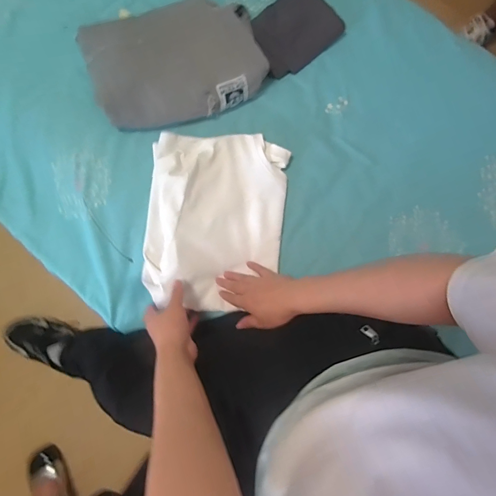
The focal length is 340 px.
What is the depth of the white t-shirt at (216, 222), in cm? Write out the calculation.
Edge pixels: (221, 135), (221, 313)
Physical span: about 35.0 cm
Span in the image = 313 - 135 = 178 px
Distance from the camera = focal length * physical span / span in the image = 340 * 35.0 / 178 = 66.9 cm
